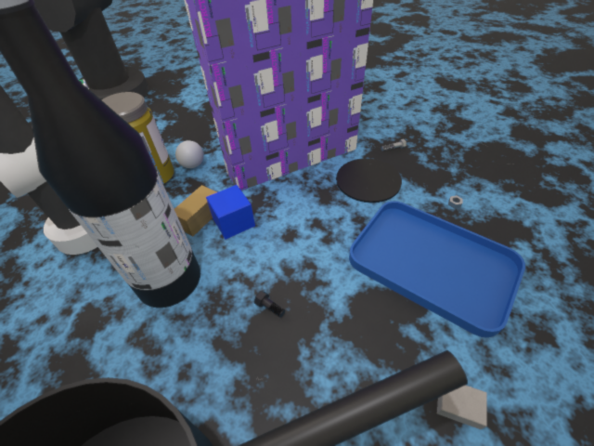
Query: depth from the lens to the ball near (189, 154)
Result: 50.7 cm
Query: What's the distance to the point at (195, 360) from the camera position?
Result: 33.3 cm
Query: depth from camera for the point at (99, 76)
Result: 64.1 cm
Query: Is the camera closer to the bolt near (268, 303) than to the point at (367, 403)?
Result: no
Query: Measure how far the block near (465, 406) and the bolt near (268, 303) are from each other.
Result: 20.3 cm
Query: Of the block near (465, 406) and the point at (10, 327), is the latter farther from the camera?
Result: yes
